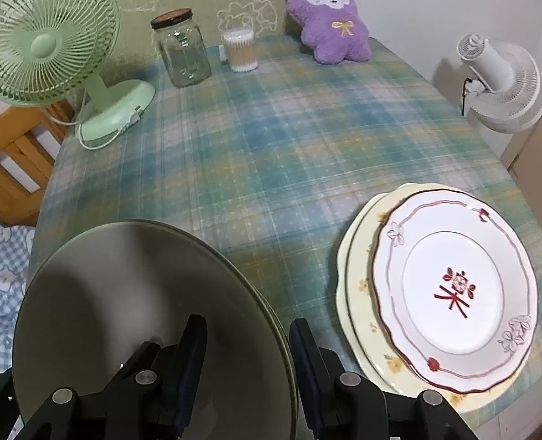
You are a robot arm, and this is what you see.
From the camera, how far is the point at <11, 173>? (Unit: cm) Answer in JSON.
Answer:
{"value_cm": 55.0}
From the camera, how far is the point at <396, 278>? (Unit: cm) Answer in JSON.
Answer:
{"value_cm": 20.1}
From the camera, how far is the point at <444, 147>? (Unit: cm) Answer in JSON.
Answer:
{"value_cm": 33.3}
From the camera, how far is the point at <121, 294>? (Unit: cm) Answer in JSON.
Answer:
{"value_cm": 11.9}
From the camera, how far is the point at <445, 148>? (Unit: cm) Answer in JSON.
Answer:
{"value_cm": 33.2}
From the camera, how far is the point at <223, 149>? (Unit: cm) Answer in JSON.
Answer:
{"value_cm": 35.0}
